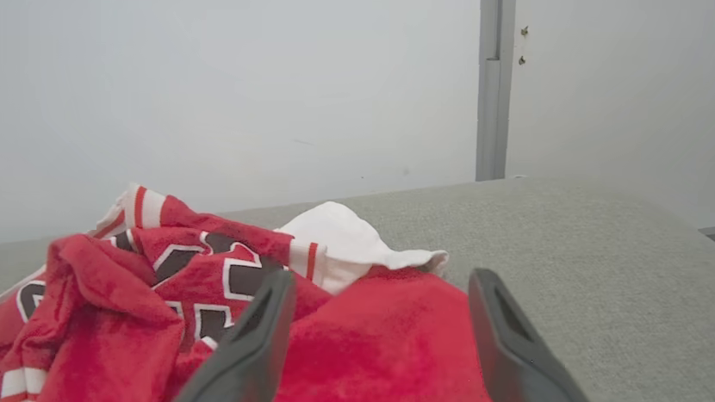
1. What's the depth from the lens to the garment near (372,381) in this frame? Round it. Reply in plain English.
The garment near (372,381) lies at roughly 0.20 m from the camera.
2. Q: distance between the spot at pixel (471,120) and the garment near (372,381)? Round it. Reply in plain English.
The straight-line distance between the spot at pixel (471,120) and the garment near (372,381) is 0.46 m.
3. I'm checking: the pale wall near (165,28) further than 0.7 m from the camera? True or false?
False
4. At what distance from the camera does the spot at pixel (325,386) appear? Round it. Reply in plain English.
Seen from the camera, the spot at pixel (325,386) lies at a depth of 0.20 m.
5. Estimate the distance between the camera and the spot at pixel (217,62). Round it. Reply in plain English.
Along the camera's viewing axis, the spot at pixel (217,62) is 0.53 m out.
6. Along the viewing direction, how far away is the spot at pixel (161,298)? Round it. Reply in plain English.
Looking through the camera, the spot at pixel (161,298) is about 0.21 m away.
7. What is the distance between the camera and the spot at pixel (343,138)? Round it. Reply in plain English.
Along the camera's viewing axis, the spot at pixel (343,138) is 0.58 m out.
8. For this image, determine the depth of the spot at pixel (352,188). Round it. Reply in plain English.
The image puts the spot at pixel (352,188) at a depth of 0.62 m.
